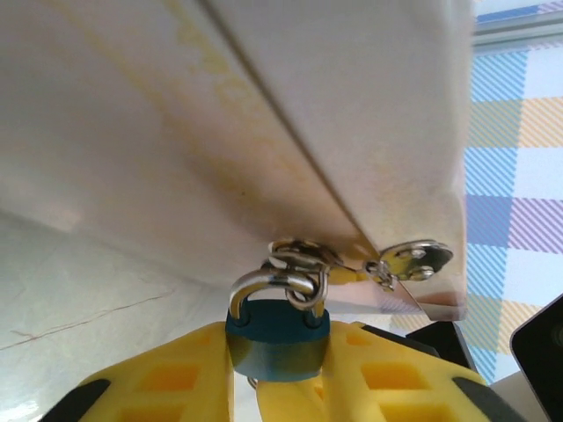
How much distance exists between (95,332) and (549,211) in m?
0.676

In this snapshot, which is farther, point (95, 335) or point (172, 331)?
point (172, 331)

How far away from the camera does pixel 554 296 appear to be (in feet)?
1.787

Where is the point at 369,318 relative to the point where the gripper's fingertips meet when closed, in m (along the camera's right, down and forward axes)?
(0.128, 0.112, 0.382)

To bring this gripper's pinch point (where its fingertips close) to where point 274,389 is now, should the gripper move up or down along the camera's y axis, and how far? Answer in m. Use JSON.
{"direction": "down", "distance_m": 0.018}

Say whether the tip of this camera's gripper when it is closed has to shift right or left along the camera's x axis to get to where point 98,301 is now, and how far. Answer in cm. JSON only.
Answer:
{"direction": "left", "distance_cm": 6.9}

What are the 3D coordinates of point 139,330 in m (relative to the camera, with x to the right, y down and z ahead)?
(-0.060, 0.051, 0.150)

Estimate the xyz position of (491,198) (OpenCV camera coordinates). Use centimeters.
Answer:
(38.1, -2.5, 60.7)

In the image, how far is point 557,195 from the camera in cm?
56.1

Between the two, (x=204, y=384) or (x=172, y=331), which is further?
(x=172, y=331)

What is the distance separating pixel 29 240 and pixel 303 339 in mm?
93

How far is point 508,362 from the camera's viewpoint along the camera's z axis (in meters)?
0.562

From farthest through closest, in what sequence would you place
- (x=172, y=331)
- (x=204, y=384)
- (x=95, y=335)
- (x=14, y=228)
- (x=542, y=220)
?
(x=542, y=220) → (x=172, y=331) → (x=95, y=335) → (x=14, y=228) → (x=204, y=384)

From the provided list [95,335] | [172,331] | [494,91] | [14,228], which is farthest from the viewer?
[494,91]

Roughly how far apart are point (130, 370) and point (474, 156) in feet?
2.292

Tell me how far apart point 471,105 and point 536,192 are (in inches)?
7.57

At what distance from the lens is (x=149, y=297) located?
0.153m

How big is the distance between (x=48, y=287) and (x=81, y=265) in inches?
0.49

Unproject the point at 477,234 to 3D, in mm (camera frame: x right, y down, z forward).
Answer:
(357, 39, 610)

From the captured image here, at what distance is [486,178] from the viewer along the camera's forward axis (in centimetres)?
61.4

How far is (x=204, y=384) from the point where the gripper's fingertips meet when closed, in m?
0.035

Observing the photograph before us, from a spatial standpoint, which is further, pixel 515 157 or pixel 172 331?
pixel 515 157

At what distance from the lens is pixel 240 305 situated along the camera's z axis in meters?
0.082

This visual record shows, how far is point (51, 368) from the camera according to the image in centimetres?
11.9

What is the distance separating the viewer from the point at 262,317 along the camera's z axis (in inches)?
3.34

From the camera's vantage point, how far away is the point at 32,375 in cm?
11.4
